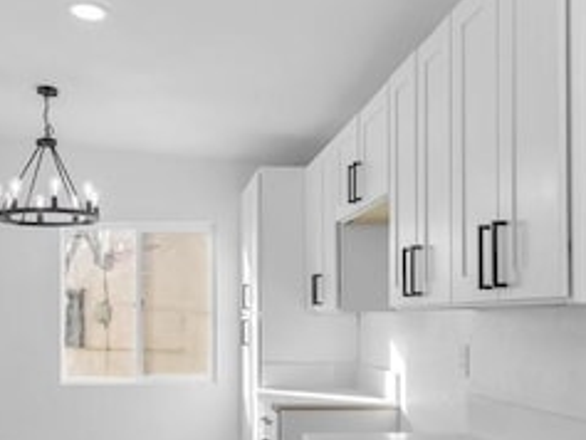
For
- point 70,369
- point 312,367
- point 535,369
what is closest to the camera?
point 535,369

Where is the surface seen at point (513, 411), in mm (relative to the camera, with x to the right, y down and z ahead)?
(719, 649, 2655)

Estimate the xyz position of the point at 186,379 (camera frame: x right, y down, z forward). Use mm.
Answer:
(-792, 1189, 5561)

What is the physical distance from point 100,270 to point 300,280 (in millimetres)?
1775

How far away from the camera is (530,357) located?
2.61 meters

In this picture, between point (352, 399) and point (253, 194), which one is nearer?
point (352, 399)

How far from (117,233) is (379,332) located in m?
2.25

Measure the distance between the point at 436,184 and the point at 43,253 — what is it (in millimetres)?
3696

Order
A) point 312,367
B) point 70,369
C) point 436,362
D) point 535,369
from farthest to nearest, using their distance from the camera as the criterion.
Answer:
point 70,369 → point 312,367 → point 436,362 → point 535,369

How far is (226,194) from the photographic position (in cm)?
575

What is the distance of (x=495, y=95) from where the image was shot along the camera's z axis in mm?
2131

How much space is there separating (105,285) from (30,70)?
2.03 m

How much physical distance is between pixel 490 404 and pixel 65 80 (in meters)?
2.75

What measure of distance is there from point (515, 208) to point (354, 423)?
2157mm

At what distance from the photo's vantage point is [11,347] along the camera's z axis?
17.5 feet

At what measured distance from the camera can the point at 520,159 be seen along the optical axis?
1996 mm

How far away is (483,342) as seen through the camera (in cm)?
300

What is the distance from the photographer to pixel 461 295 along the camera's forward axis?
2322mm

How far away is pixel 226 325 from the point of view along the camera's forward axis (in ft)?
18.5

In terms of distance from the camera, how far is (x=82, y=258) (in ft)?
18.3

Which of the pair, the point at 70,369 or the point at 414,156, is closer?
the point at 414,156

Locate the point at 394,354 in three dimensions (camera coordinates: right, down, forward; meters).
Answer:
(0.51, 0.72, 4.09)

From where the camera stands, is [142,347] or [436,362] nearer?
[436,362]
